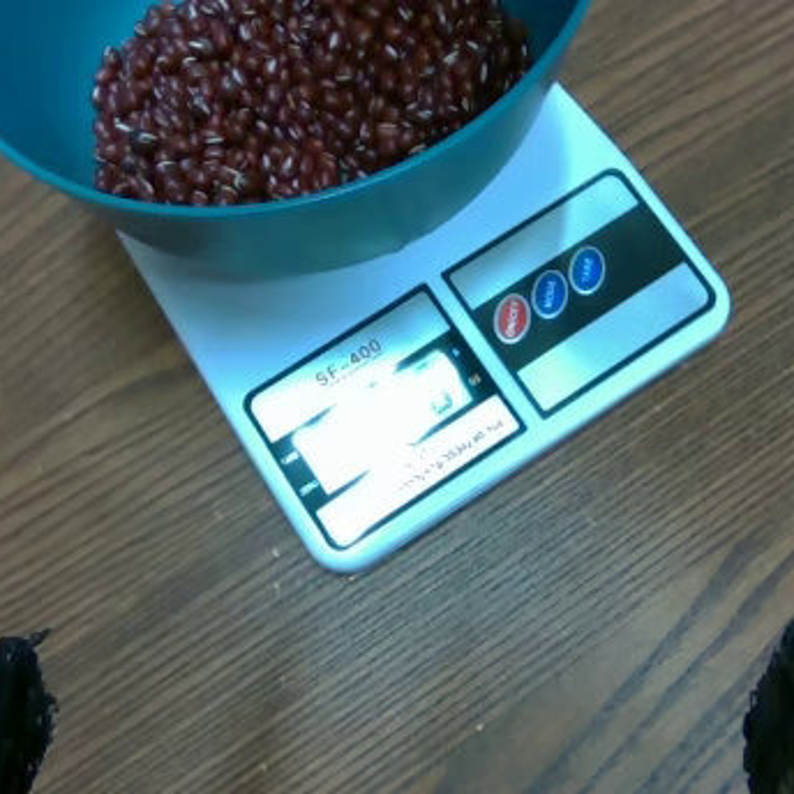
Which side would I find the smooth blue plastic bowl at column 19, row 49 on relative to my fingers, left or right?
left
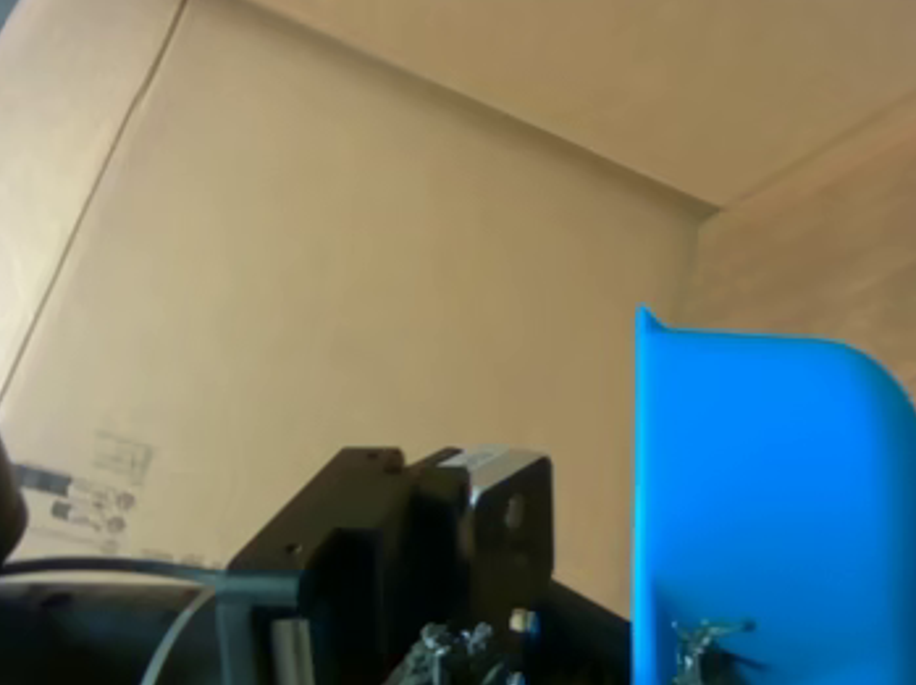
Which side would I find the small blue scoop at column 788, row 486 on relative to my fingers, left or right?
right
